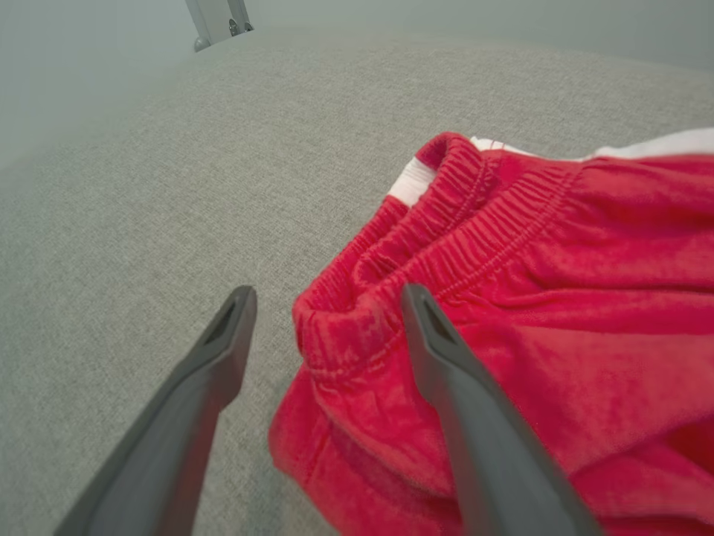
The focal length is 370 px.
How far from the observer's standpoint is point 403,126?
225 mm

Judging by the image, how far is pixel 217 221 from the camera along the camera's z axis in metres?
0.19

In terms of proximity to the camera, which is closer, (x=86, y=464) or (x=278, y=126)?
(x=86, y=464)

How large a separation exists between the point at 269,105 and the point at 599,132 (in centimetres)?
20.7

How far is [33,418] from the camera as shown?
0.14m

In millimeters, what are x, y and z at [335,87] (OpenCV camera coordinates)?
(-16, -134, 273)

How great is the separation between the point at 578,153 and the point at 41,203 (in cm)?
34.8

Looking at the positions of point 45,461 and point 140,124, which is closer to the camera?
point 45,461

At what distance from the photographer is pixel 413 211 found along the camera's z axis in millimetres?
142

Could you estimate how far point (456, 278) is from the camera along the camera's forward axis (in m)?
0.13

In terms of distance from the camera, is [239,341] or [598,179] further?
[598,179]

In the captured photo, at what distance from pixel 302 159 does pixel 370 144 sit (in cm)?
4.1

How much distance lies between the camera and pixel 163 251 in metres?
0.19

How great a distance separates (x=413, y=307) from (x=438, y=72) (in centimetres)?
22.7

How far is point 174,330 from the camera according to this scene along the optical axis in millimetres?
156

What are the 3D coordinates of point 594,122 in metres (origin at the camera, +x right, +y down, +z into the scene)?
(0.124, -0.076, 0.204)

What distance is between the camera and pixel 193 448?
6.5 centimetres

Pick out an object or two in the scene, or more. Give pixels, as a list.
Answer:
- folded red-and-white cotton shorts (584, 297)
